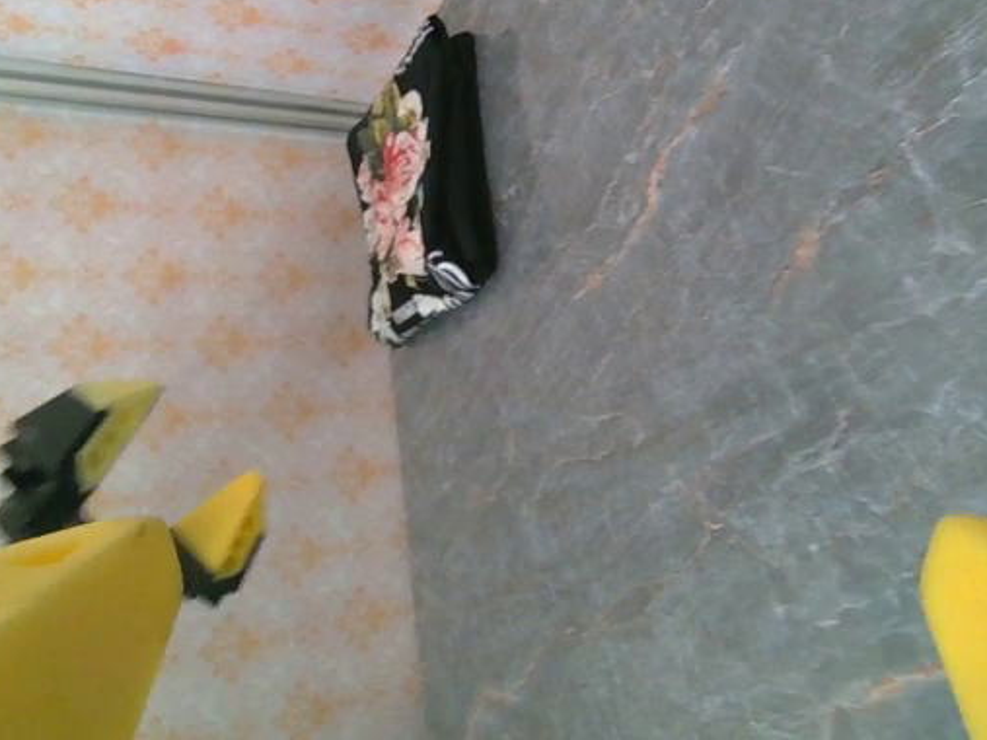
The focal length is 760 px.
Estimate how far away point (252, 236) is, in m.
0.81
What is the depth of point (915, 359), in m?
0.29
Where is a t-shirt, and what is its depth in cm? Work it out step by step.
Pixel: (427, 185)
Opposite edges: (406, 53), (437, 316)
Span in the image = √((437 − 406)² + (316 − 53)²) = 265 px
True span ≈ 22.5 cm
Distance = focal length × true span / span in the image = 760 × 22.5 / 265 = 64.5 cm
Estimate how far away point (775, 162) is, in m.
0.35
